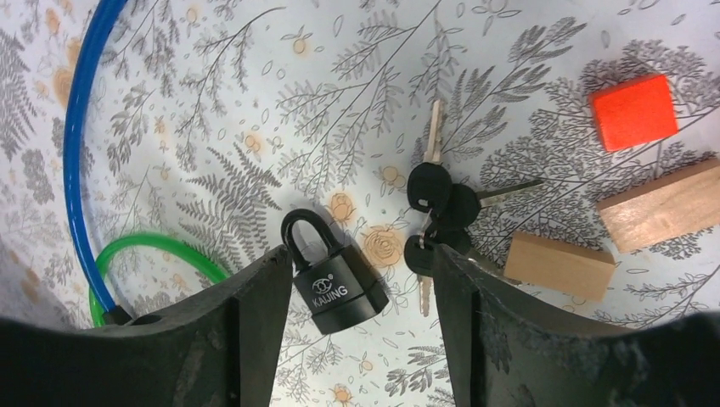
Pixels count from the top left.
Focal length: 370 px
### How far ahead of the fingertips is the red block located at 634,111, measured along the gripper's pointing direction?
0.044 m

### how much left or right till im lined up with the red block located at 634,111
right by 0.112 m

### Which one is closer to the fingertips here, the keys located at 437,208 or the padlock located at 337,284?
the keys

